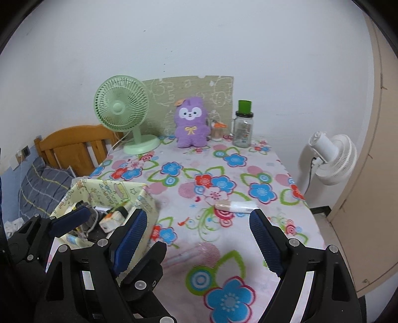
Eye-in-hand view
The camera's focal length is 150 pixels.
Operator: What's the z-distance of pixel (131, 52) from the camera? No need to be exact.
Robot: Around 20 inches
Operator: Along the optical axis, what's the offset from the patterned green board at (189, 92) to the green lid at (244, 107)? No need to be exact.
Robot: Around -4 inches
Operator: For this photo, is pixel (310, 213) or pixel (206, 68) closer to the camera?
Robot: Pixel (310, 213)
